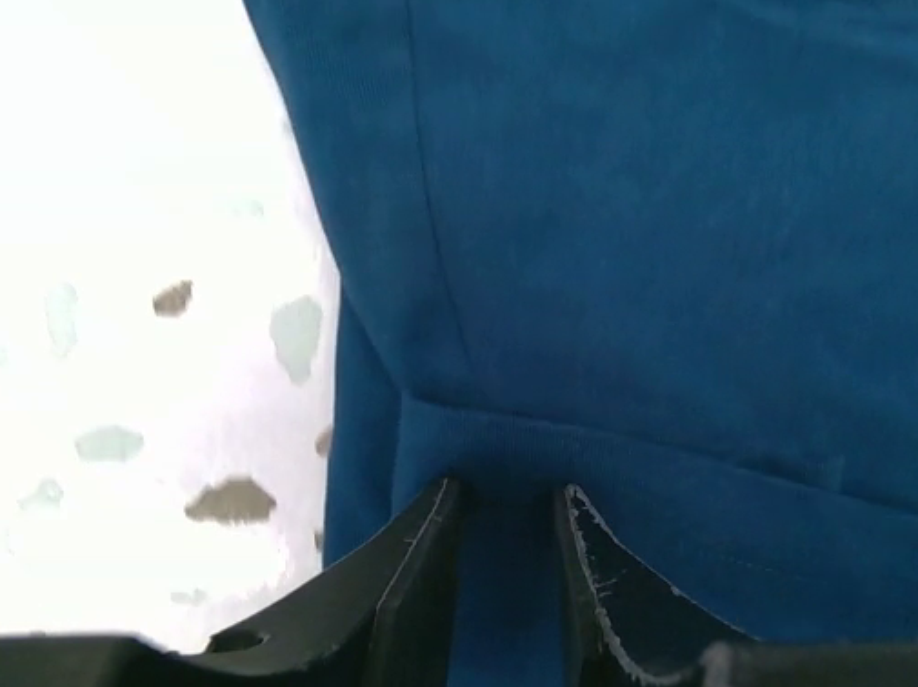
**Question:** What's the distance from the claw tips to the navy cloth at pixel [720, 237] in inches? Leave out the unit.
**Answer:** 3.1

